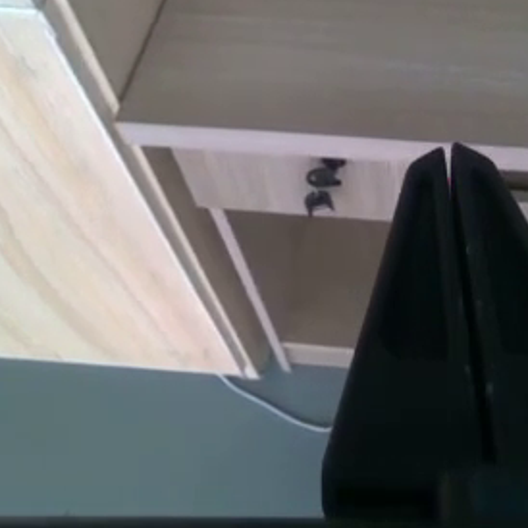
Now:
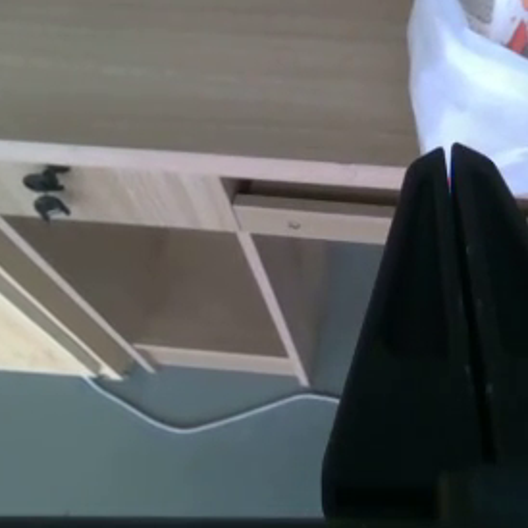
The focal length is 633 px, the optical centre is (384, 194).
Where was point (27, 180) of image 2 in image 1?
[311, 174]
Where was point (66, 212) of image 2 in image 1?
[331, 208]
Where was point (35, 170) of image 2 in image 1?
[317, 164]
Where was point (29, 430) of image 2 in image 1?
[169, 429]
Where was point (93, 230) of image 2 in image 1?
[265, 227]
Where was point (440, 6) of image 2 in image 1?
out of view
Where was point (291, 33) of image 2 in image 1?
out of view
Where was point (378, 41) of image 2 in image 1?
out of view
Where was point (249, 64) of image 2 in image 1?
out of view
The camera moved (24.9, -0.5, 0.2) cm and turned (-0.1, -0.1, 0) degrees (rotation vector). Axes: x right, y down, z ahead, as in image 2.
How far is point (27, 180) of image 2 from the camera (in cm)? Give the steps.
Match in image 1: (311, 174)
Lens distortion: small
Without the rotation = (311, 174) rotated by (0.1, 0.1, 0) degrees = (312, 173)
Parallax in x = 312 - 27 = 285 px
Pixels from centre = 312 - 384 = -72 px
Depth = (focal length * move right - pixels from centre * move ahead) / parallax = (633 * 24.9 - (-72) * 0.2) / 285 = (15761.7 - (-14.4)) / 285 = 15776.1 / 285 = 55.4 cm
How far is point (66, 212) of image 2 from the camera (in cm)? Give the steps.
Match in image 1: (331, 208)
Lens distortion: small
Without the rotation = (331, 208) rotated by (0.1, 0.1, 0) degrees = (332, 207)
Parallax in x = 332 - 66 = 266 px
Pixels from centre = 332 - 384 = -52 px
Depth = (focal length * move right - pixels from centre * move ahead) / parallax = (633 * 24.9 - (-52) * 0.2) / 266 = (15761.7 - (-10.4)) / 266 = 15772.1 / 266 = 59.3 cm
